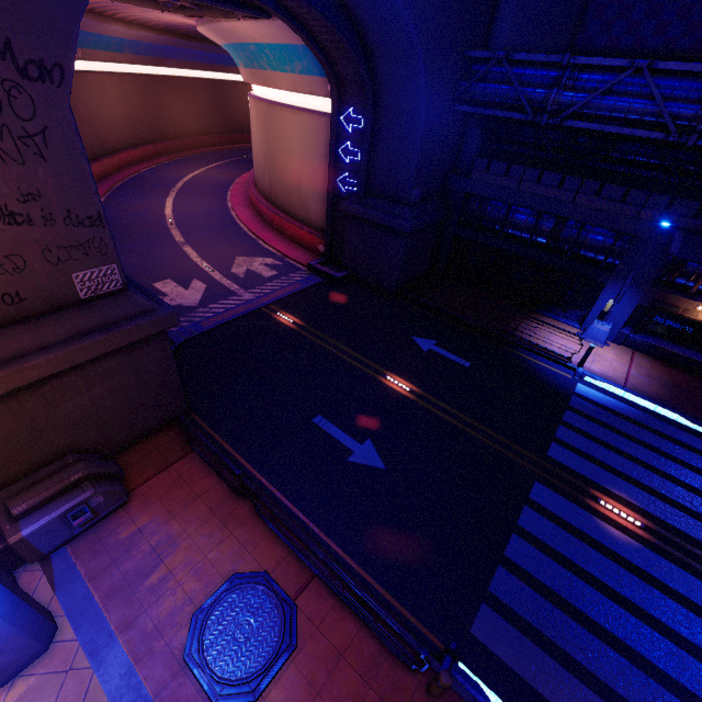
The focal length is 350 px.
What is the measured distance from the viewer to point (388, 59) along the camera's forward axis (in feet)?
46.4

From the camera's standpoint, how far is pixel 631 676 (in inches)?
290

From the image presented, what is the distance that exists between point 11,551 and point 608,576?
1366 centimetres

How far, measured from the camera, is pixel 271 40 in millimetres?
17078

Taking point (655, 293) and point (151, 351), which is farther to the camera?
point (655, 293)

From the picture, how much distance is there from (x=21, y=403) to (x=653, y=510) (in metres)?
16.9

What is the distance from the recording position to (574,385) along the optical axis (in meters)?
14.9

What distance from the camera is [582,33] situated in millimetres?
16000

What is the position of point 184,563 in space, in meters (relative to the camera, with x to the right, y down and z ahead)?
(-3.82, 4.88, 8.06)

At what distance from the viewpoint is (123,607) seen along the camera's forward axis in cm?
732

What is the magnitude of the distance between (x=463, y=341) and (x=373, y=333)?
14.1 ft

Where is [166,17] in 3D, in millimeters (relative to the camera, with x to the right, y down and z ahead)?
(-15739, -28443, 29891)

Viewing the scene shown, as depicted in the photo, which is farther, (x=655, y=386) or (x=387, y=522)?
(x=655, y=386)

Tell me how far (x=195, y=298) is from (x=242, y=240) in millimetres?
8109

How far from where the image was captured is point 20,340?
7258mm

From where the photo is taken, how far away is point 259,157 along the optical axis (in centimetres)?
2667

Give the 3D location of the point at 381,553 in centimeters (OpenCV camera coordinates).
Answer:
(76, 509, 882)

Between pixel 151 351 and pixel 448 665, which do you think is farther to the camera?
pixel 151 351

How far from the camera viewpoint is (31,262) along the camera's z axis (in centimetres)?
702

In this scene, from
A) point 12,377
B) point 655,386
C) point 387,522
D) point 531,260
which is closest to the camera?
point 12,377

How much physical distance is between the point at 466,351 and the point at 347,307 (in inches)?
249

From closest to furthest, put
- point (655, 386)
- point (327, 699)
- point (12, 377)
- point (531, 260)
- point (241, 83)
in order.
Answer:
point (327, 699) → point (12, 377) → point (655, 386) → point (531, 260) → point (241, 83)

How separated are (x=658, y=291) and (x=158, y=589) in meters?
21.0
